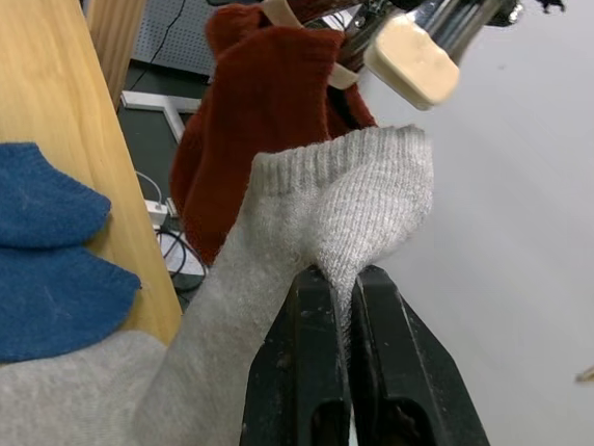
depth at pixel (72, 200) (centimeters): 27.7
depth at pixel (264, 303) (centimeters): 11.7
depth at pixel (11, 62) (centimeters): 35.0
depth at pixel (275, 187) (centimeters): 12.1
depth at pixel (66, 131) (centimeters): 33.1
